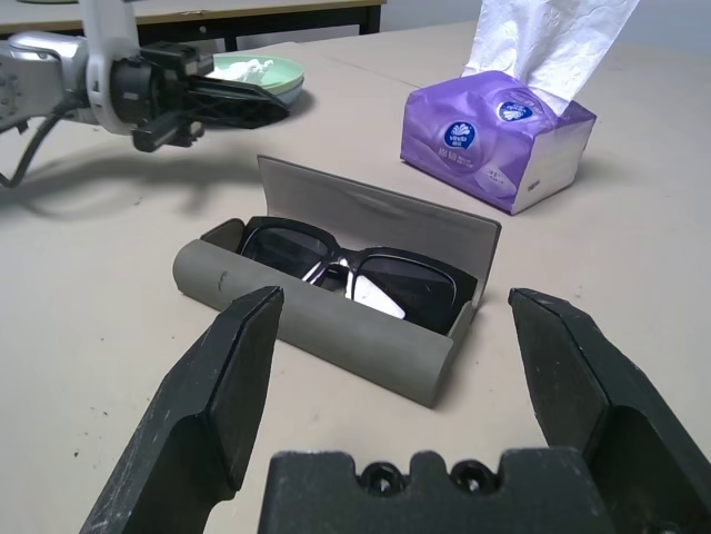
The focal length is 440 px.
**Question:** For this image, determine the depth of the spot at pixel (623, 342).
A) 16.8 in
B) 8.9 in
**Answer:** B

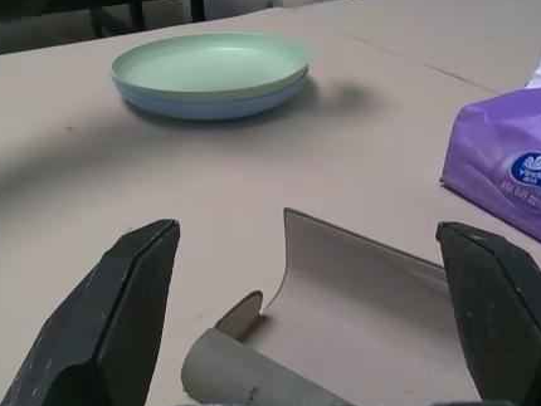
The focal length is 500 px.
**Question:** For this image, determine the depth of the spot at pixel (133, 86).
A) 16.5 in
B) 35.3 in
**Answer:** A

